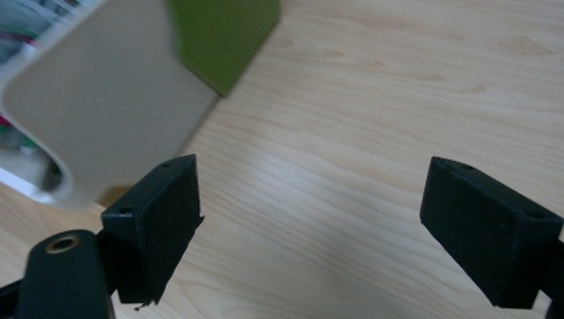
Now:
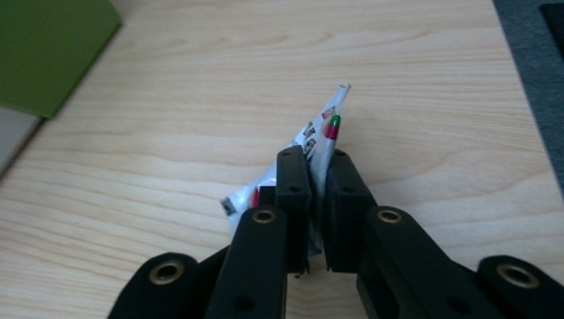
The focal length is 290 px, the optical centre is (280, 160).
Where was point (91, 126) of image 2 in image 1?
[260, 114]
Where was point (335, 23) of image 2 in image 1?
[487, 76]
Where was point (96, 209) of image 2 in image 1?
[274, 190]
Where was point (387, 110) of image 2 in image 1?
[533, 175]
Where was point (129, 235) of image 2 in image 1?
[306, 221]
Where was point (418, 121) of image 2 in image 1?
[562, 193]
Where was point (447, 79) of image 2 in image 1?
out of view
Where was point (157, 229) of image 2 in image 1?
[329, 222]
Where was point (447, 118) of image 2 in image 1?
out of view
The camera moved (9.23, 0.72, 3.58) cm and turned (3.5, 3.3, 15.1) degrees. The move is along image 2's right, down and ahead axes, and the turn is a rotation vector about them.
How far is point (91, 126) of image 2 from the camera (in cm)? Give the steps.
In image 1: (260, 114)
Lens distortion: small
With the camera's turn undone = (260, 114) rotated by (-3.5, -3.3, -15.1) degrees = (235, 141)
Parallax in x = 235 - 91 = 144 px
Pixels from centre = 235 - 280 = -45 px
Depth = (focal length · move right - pixels from centre · move ahead) / parallax = (290 · 9.23 - (-45) · 3.58) / 144 = (2676.7 - (-161.1)) / 144 = 2837.8 / 144 = 19.7 cm
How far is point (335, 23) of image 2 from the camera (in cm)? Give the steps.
In image 1: (487, 76)
Lens distortion: small
With the camera's turn undone = (487, 76) rotated by (-3.5, -3.3, -15.1) degrees = (434, 52)
Parallax in x = 434 - 335 = 99 px
Pixels from centre = 434 - 280 = 154 px
Depth = (focal length · move right - pixels from centre · move ahead) / parallax = (290 · 9.23 - 154 · 3.58) / 99 = (2676.7 - 551.32) / 99 = 2125.38 / 99 = 21.5 cm
